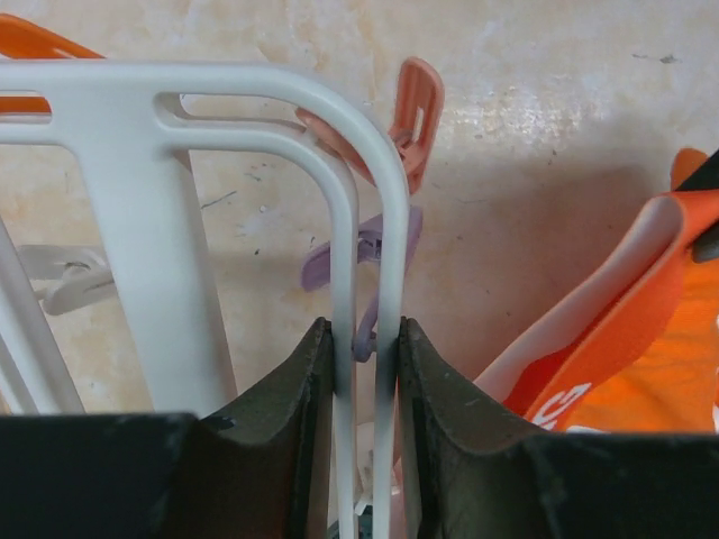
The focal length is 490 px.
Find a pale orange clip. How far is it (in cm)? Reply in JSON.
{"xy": [17, 38], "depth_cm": 12.0}
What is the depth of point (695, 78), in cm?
25.5
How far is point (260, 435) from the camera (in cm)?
6.6
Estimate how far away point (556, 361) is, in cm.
12.4
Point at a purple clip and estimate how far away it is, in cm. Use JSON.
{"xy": [364, 339], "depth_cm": 13.6}
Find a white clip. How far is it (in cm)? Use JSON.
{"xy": [63, 300], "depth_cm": 18.1}
